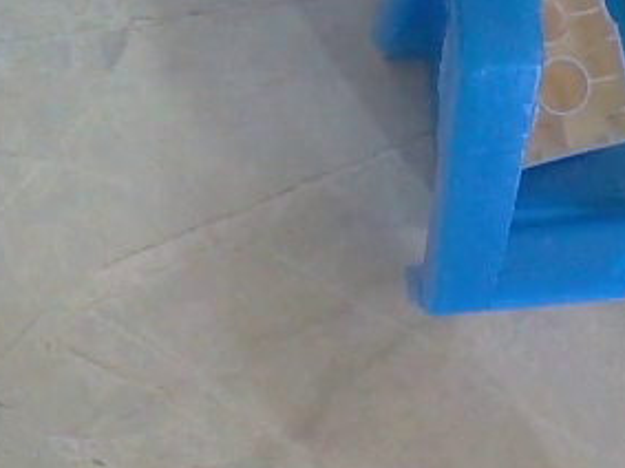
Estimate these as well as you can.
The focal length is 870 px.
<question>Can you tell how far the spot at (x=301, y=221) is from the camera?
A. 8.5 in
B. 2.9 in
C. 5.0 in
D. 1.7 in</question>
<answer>A.</answer>
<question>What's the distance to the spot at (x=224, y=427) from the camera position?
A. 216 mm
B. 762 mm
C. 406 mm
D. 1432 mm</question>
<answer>A.</answer>
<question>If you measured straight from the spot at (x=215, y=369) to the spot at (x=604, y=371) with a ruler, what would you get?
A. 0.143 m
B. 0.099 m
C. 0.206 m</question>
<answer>B.</answer>
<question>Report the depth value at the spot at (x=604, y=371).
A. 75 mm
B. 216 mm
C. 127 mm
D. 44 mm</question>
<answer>B.</answer>
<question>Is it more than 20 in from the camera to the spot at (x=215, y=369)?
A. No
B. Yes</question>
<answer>A.</answer>
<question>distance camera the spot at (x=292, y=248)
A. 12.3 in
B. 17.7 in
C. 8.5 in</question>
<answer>C.</answer>
